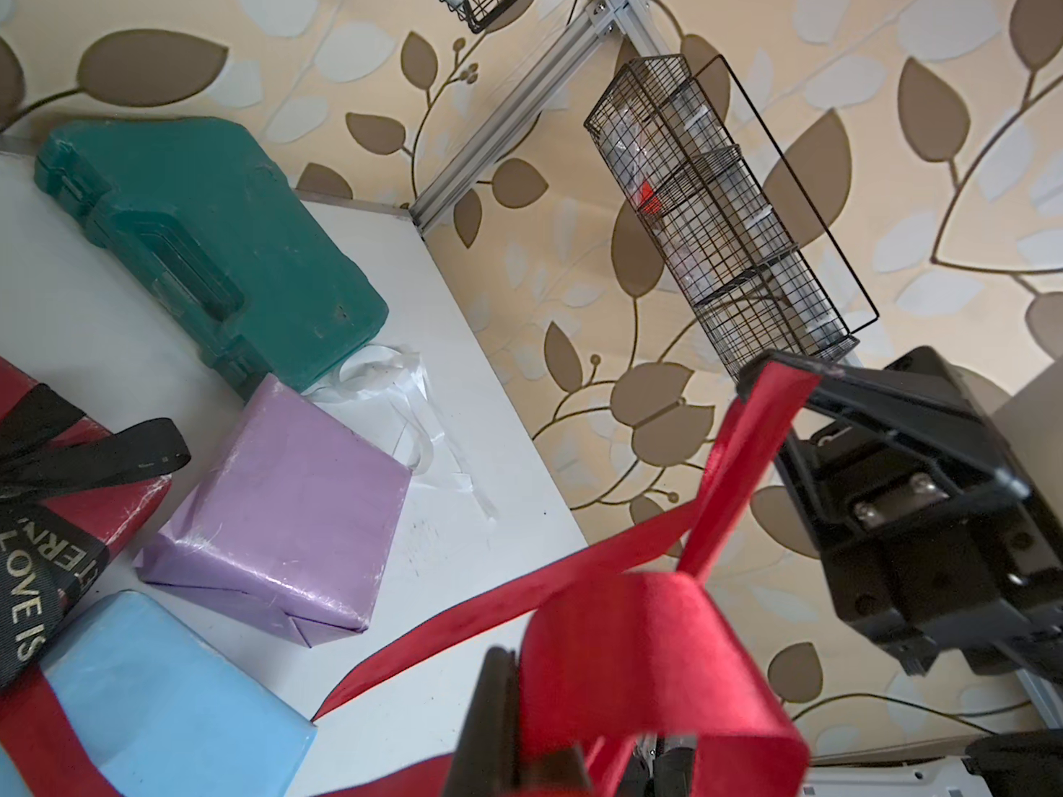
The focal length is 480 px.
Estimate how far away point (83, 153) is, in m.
0.357
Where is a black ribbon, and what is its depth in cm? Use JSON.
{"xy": [32, 565], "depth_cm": 21.9}
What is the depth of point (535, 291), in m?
0.789
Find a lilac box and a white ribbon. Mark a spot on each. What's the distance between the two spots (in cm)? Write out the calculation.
Lilac box: pixel (272, 547), depth: about 30.9 cm
White ribbon: pixel (383, 370), depth: about 54.9 cm
Difference in the image plane: about 11.9 cm
Depth difference = 54.9 - 30.9 = 24.0 cm
Total distance = sqrt(difference in the image plane^2 + depth difference^2) = sqrt(11.9^2 + 24.0^2) = 26.8 cm
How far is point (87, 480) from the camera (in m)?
0.244
